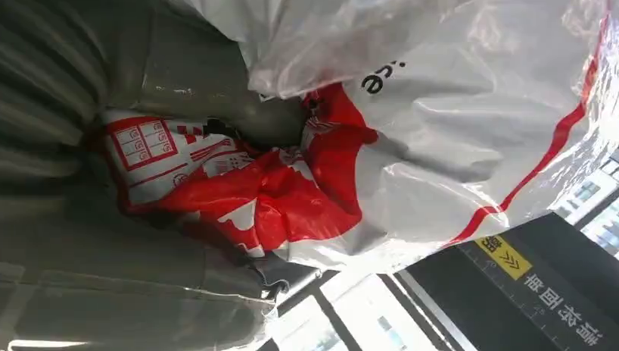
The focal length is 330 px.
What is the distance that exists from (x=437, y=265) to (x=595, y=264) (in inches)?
5.00

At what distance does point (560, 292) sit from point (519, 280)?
0.099ft

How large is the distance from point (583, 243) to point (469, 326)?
12.6 cm

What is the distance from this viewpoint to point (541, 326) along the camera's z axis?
0.259m

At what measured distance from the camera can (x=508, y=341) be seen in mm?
259

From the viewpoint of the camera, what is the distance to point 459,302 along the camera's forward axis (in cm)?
28.0

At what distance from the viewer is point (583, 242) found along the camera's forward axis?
11.16 inches

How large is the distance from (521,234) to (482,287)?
6.4 centimetres

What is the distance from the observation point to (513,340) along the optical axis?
25.8cm

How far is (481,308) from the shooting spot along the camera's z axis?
0.899ft

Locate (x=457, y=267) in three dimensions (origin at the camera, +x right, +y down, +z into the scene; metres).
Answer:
(0.134, 0.084, 0.294)

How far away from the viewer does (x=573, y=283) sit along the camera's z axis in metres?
0.270

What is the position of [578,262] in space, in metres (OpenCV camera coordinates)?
(0.231, 0.075, 0.276)

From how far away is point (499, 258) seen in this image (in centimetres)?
29.1

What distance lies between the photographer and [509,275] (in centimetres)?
28.2

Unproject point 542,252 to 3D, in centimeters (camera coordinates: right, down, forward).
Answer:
(20.7, 6.8, 28.6)
